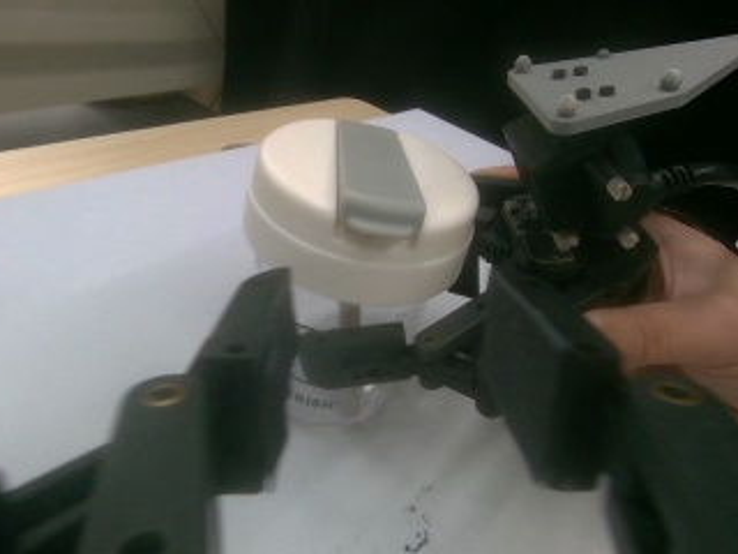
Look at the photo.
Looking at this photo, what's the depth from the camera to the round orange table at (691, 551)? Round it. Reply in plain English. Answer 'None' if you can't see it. None
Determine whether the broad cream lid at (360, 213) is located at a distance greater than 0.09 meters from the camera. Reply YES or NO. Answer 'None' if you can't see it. YES
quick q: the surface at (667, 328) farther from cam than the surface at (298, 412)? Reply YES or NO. NO
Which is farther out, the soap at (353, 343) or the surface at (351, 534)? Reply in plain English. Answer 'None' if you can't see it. None
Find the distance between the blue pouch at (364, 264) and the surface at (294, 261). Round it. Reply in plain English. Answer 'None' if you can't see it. None
